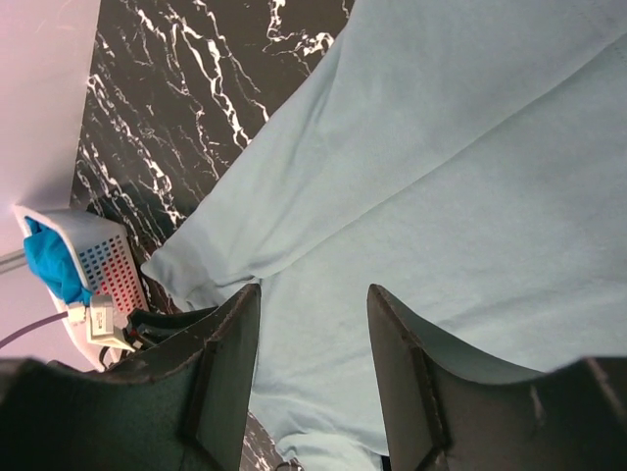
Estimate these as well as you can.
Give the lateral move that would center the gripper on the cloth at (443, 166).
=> 9.3 centimetres to the right
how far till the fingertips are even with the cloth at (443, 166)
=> ~13.5 centimetres
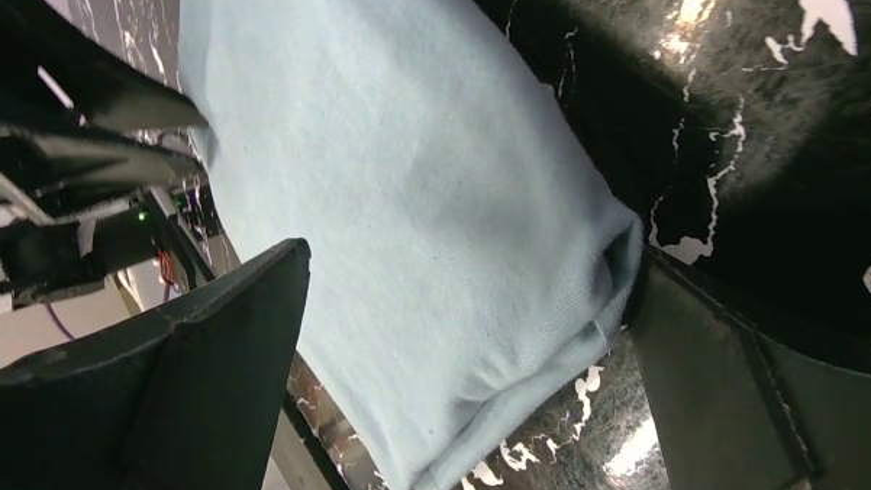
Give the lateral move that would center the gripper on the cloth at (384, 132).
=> 2.5 centimetres to the left
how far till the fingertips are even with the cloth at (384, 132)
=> ~4.5 centimetres
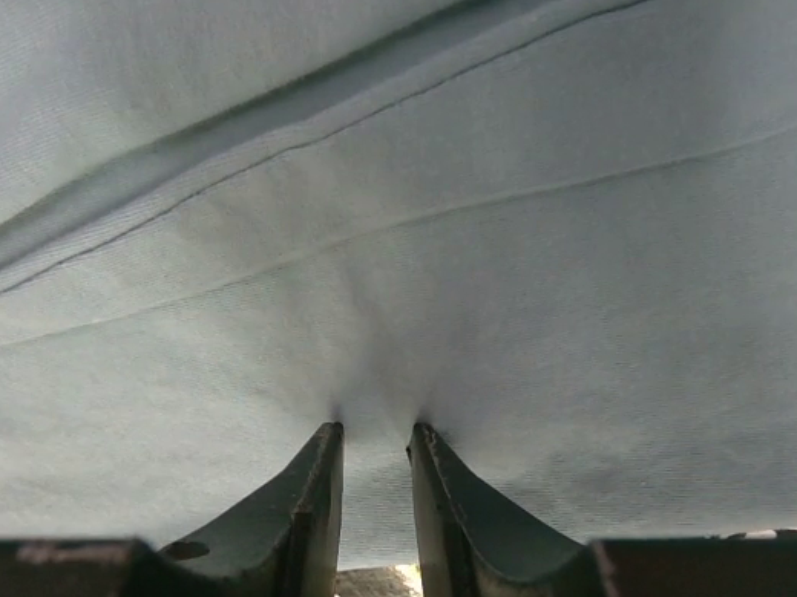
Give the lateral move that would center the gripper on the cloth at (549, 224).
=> 3.4 centimetres to the right
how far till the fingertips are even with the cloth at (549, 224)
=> ~1.2 centimetres
